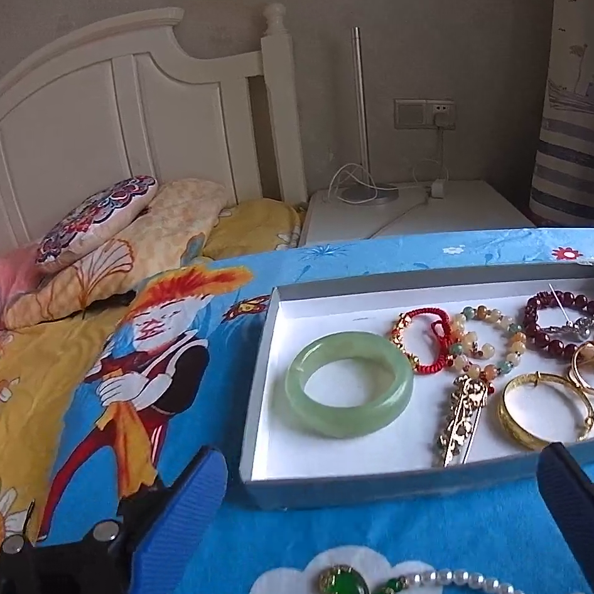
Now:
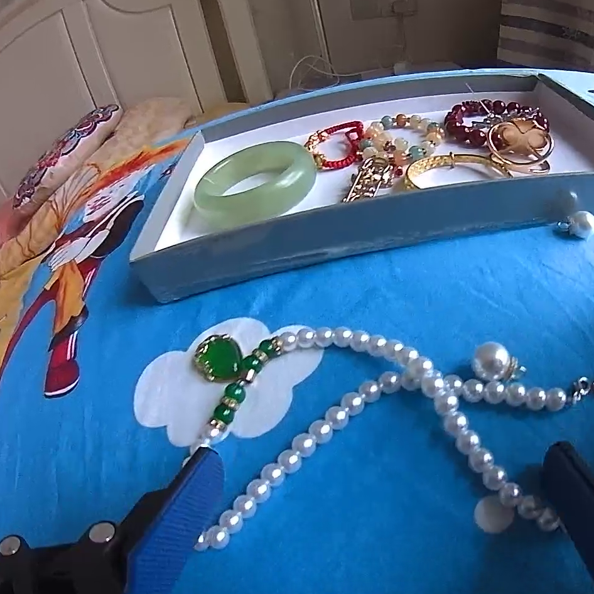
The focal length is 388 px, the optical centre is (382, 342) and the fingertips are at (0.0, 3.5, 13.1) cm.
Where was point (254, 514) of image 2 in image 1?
out of view
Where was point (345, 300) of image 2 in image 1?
[457, 538]
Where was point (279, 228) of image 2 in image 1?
[399, 477]
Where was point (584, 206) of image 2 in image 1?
out of view
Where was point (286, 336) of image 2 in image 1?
[412, 576]
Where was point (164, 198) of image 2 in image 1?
[257, 383]
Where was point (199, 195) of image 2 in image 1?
[292, 387]
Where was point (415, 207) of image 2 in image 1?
[524, 462]
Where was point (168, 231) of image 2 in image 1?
[262, 425]
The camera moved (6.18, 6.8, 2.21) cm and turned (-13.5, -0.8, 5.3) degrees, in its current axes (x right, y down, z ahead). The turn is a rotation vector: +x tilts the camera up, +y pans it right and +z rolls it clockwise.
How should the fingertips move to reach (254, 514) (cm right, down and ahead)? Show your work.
Match in image 1: out of view, so can't triangulate
Depth by eye ≈ 11.4 cm
Right of the camera ≈ -4.2 cm
Down from the camera ≈ 5.6 cm
From the fingertips = (right, down, depth) - fingertips = (-4.2, 5.6, 11.4) - (0.0, 3.5, 13.1) = (-4.2, 2.1, -1.7) cm
Would the fingertips close on that exact spot? maybe
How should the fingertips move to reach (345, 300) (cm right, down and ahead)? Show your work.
Match in image 1: (457, 538)
Lens distortion: too large to triangulate
Depth by eye ≈ 16.4 cm
Right of the camera = (x - centre x) · depth / focal length = (345 - 382) · 16.4 / 388 = -1.6 cm
Down from the camera = (y - centre y) · depth / focal length = (300 - 342) · 16.4 / 388 = -1.8 cm
From the fingertips = (right, down, depth) - fingertips = (-1.6, -1.8, 16.4) - (0.0, 3.5, 13.1) = (-1.6, -5.3, 3.3) cm
Would the fingertips close on that exact spot? no
